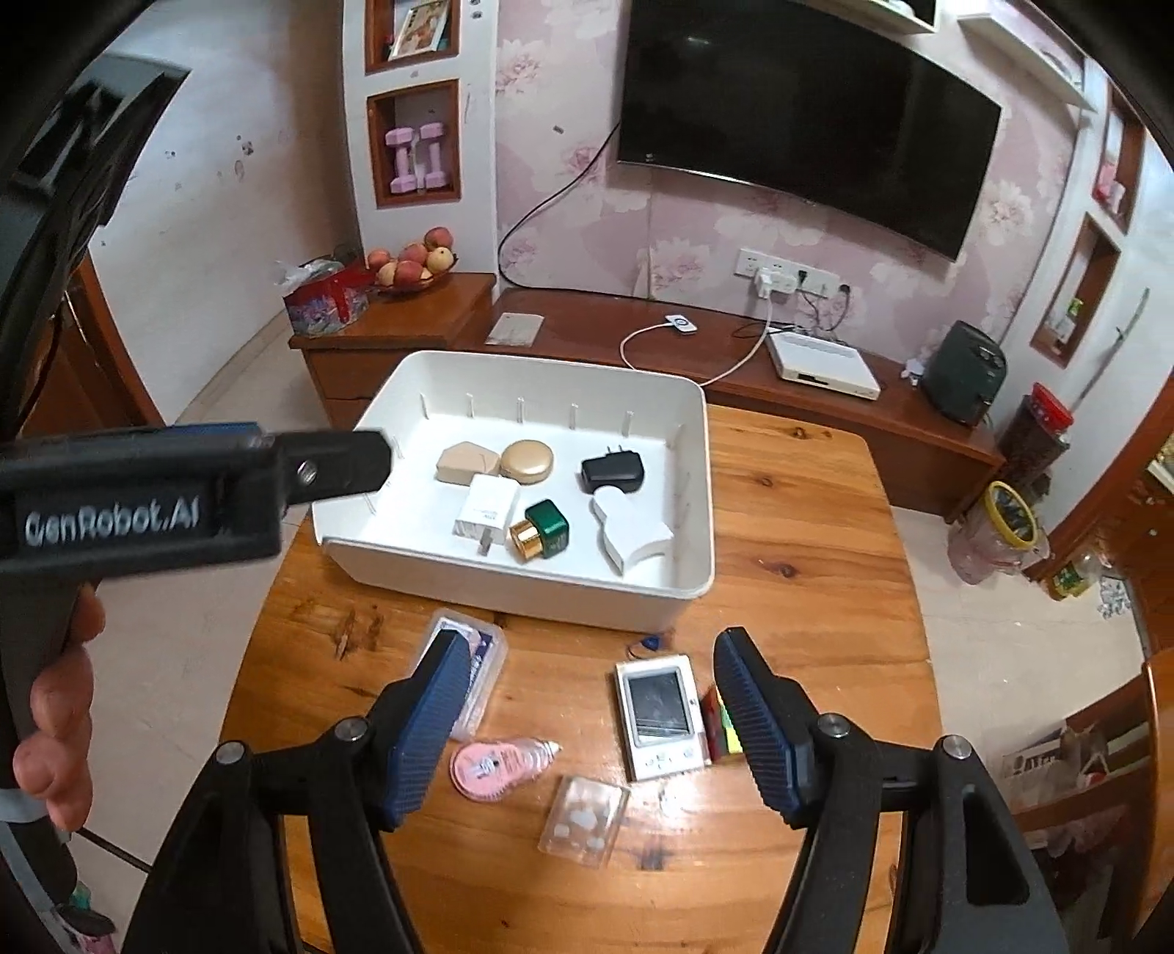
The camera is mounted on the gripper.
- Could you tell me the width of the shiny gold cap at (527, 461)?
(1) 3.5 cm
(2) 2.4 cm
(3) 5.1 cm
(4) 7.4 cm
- (3)
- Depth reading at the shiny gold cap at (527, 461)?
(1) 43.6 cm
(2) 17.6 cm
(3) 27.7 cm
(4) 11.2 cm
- (1)
